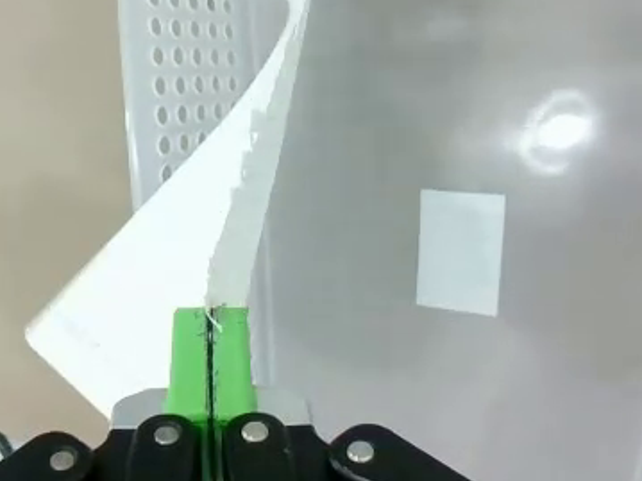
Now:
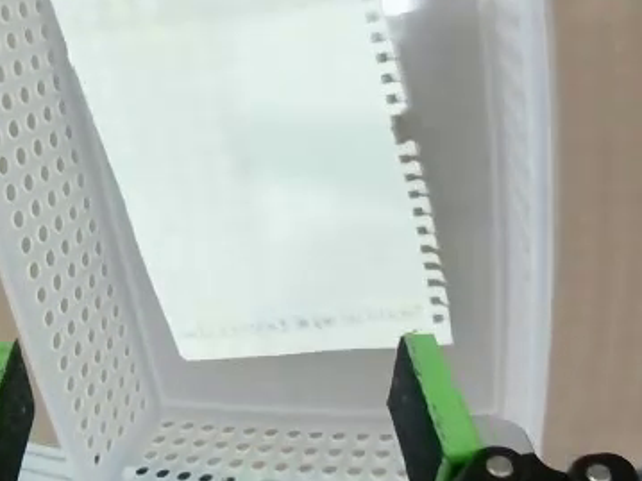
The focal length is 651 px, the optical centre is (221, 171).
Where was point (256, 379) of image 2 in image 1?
hidden
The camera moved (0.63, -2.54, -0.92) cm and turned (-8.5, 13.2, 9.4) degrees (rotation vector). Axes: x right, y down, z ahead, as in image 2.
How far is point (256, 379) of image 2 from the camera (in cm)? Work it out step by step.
Match in image 1: hidden, so can't triangulate
Depth by eye: about 32.9 cm
